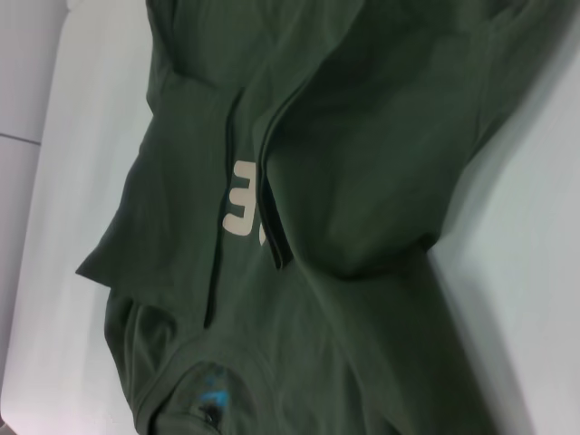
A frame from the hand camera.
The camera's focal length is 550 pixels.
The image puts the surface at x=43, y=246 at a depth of 0.740 meters.
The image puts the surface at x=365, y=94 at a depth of 0.300 meters.
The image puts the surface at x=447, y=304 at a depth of 0.254 meters.
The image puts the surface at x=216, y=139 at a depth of 0.419 meters.
